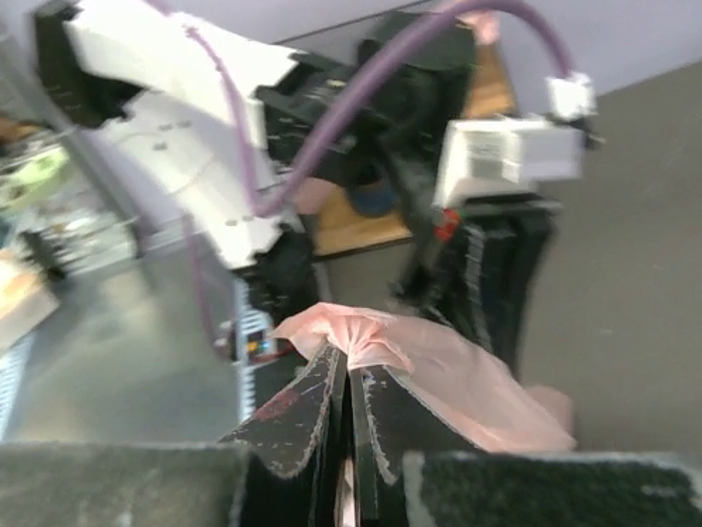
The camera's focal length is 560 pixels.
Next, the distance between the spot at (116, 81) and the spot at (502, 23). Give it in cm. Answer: Approx. 57.1 cm.
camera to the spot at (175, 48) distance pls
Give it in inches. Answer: Approx. 16.0 in.
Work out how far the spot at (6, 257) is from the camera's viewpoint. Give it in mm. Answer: Approx. 882 mm.
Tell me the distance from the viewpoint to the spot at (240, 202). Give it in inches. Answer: Approx. 22.8 in.
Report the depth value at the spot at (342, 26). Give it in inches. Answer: Approx. 28.1 in.
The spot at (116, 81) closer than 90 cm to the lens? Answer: Yes.
